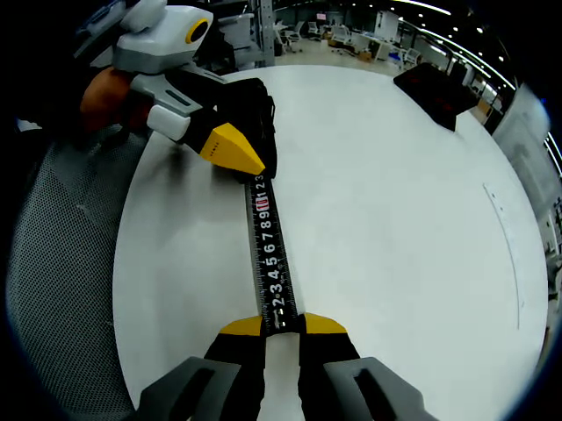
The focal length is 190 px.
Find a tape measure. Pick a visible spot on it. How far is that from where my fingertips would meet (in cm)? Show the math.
Where the fingertips would meet: pixel (288, 307), depth ≈ 12.5 cm
Tape measure: pixel (272, 276), depth ≈ 11.7 cm
Ahead = object depth - fingertip depth = 11.7 - 12.5 = -0.8 cm
Right of the fingertips ≈ -1.0 cm
Down from the fingertips ≈ -2.6 cm
Straight-line distance = √(ahead² + right² + down²) = √((-0.8)² + (-1.0)² + (-2.6)²) = 2.9 cm
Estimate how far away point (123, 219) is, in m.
0.160
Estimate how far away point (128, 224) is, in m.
0.157
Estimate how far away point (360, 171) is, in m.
0.181
